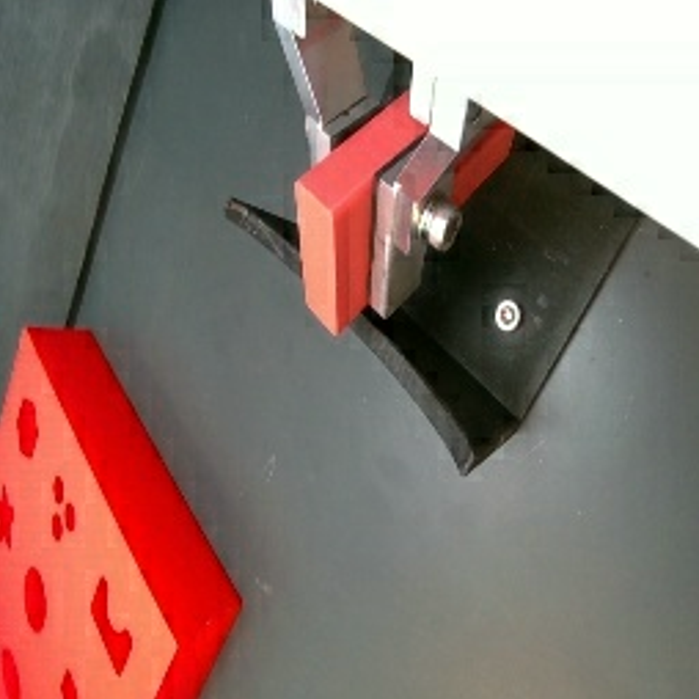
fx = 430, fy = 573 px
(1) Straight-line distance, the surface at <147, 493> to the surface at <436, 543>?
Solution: Roughly 195 millimetres.
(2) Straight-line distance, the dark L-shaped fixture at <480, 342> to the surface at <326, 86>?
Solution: Roughly 105 millimetres.
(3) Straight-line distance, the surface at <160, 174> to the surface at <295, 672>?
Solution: Roughly 271 millimetres.
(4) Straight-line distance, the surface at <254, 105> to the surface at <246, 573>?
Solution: Roughly 221 millimetres.
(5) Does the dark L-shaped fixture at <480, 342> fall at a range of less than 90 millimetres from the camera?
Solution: No
